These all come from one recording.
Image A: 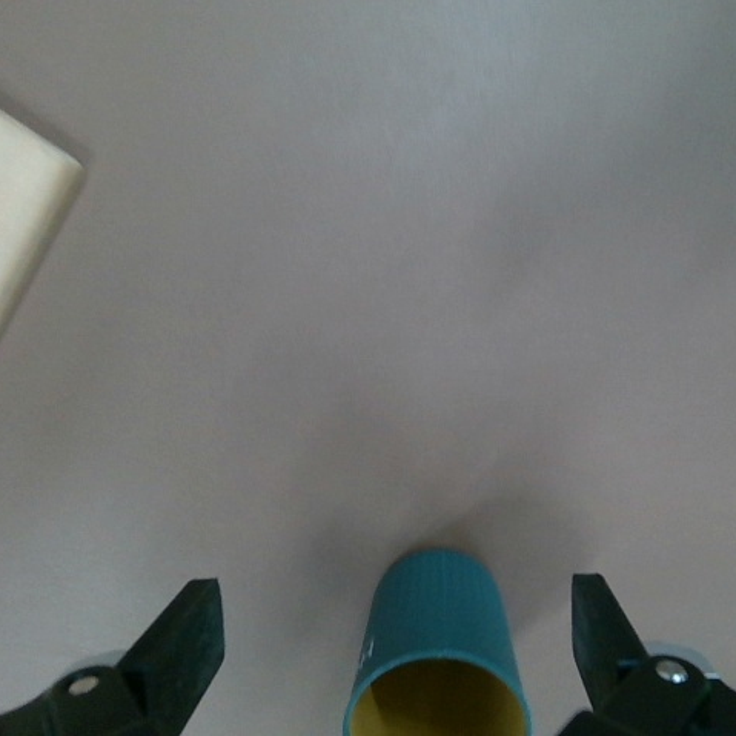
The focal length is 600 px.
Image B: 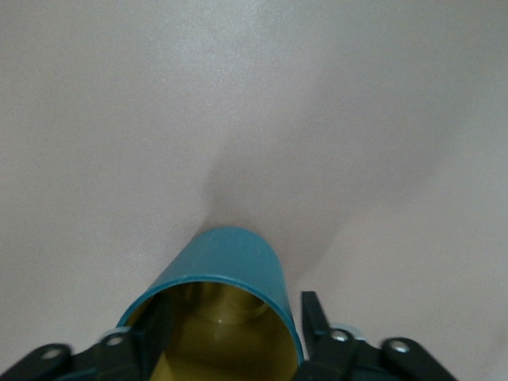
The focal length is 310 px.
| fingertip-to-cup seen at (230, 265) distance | 31 mm |
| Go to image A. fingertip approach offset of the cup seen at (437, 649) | 72 mm |
